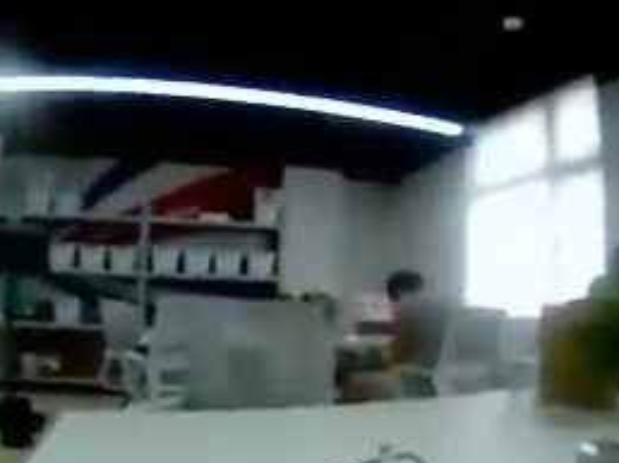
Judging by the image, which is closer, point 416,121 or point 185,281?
point 416,121

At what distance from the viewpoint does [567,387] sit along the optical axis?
3.434ft

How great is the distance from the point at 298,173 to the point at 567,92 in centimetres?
303.6

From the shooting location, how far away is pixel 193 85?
352.9 cm

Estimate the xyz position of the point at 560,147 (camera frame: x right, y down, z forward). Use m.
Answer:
(1.799, -0.663, 3.322)

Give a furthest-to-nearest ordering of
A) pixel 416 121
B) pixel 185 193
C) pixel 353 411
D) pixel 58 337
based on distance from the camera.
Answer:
pixel 185 193 → pixel 58 337 → pixel 416 121 → pixel 353 411

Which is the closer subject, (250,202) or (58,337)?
(58,337)

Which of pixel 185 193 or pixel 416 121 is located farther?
pixel 185 193

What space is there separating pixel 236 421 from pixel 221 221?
413.9 centimetres

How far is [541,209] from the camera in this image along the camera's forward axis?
11.359ft

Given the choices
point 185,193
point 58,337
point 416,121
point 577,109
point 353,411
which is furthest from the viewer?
point 185,193

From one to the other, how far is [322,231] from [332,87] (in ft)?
5.614

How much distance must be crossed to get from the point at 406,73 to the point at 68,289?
12.301 feet

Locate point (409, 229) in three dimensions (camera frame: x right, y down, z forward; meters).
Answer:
(1.074, -0.031, 5.373)

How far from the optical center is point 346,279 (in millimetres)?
5352

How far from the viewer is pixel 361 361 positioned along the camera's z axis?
309.1cm

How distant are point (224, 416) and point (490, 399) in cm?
70.1

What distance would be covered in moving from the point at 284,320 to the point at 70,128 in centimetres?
447.9

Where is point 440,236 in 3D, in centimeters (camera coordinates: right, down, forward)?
(126.7, 3.8, 477.3)

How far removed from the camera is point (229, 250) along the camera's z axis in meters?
5.105

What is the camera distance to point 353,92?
4.301m

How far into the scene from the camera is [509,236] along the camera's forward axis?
12.428ft

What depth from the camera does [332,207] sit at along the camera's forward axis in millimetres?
5543
